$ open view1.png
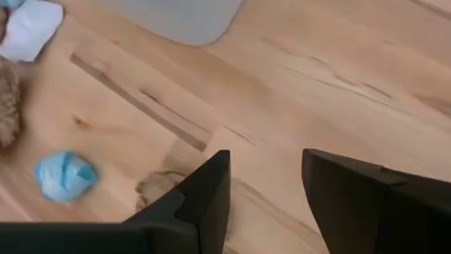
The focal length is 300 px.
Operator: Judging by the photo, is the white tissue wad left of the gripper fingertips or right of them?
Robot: Left
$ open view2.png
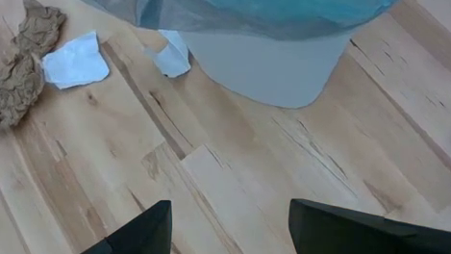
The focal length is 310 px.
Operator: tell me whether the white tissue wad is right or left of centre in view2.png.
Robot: Left
